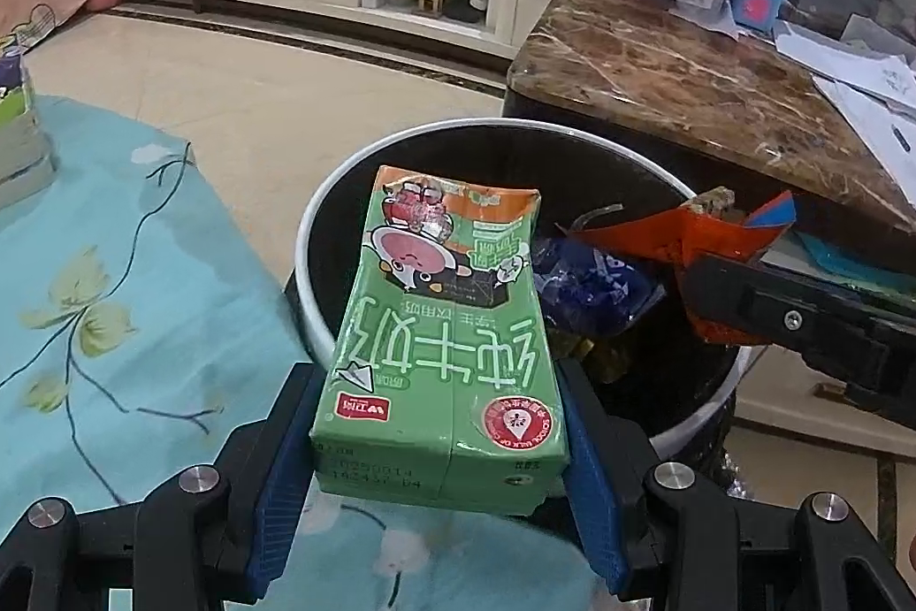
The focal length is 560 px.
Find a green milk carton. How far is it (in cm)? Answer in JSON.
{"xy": [440, 405], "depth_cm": 10.0}
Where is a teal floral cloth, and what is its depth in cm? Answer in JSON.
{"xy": [82, 346], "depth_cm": 21.3}
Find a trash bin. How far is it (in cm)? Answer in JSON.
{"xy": [544, 158], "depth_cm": 31.5}
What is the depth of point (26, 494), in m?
0.157
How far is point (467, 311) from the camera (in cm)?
11.9
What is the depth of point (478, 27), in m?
1.346
